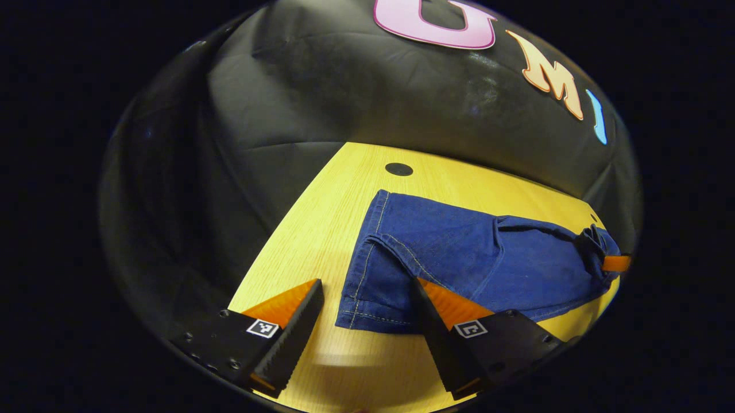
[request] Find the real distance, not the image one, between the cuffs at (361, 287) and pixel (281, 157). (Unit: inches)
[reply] 18.6 in
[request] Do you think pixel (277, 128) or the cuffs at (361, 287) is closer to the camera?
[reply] the cuffs at (361, 287)
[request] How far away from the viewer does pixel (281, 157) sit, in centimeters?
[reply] 46.5 cm
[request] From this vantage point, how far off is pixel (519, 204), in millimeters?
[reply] 293 mm
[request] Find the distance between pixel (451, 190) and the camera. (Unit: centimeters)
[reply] 30.5 cm
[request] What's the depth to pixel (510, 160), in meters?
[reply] 0.375 m
